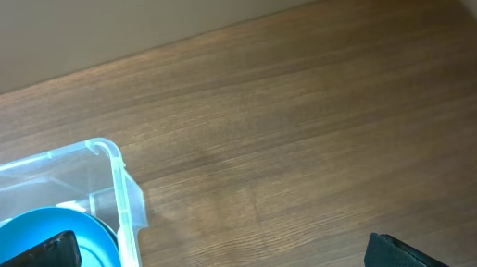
- left or right to line up w/ the container @ (75, 177)?
- left
- how far ahead of the gripper tips is the container @ (75, 177) along its axis
(in mm)
- approximately 243 millimeters
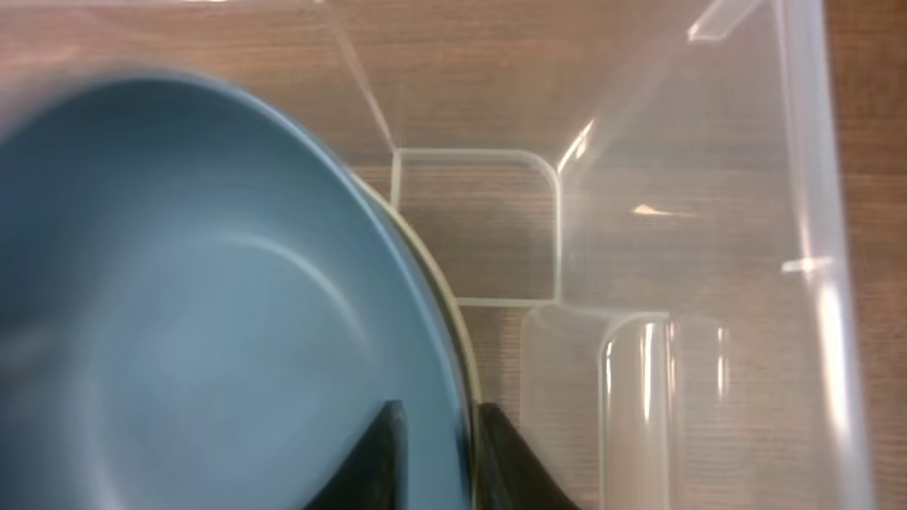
- left or right to line up w/ the container @ (590, 136)?
- right
- how far ahead of the gripper tips is the container @ (590, 136) along its axis
(in mm)
- approximately 148 millimeters
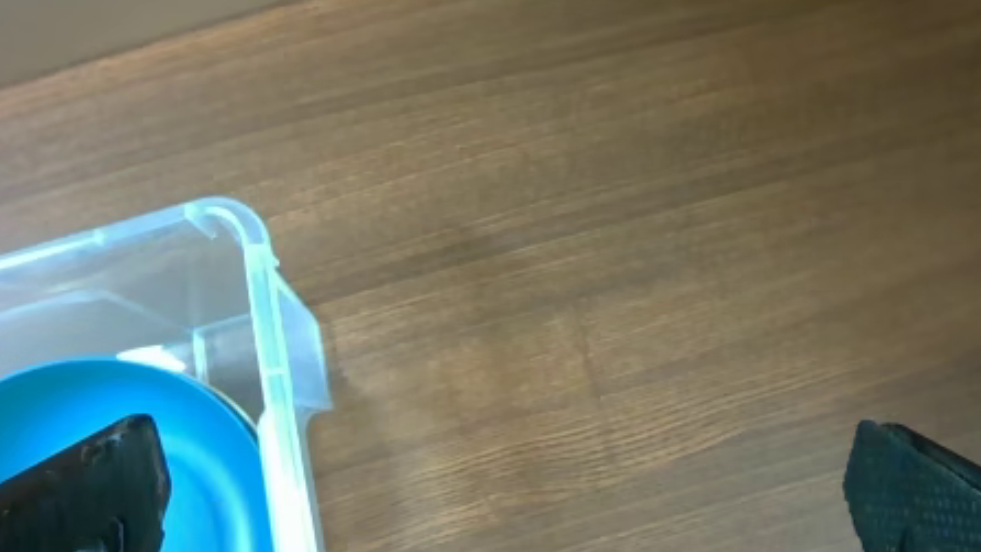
- left or right to line up w/ the container @ (157, 291)?
- left
- how far ahead of the gripper tips is the container @ (157, 291) along its axis
(in mm)
- approximately 243 millimeters
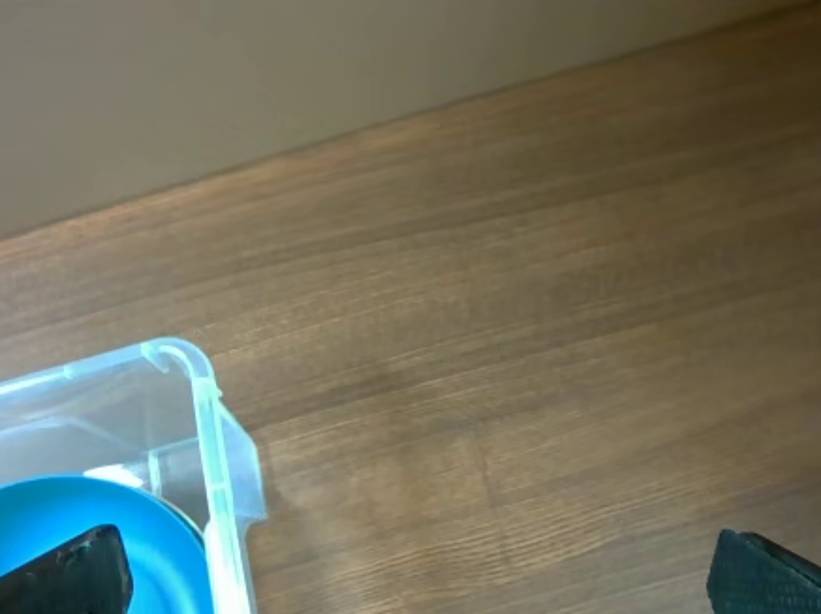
- left or right to line up w/ the blue bowl @ (29, 515)?
- left
- how far ahead of the gripper tips is the container @ (121, 419) along its axis
(in mm)
- approximately 244 millimeters
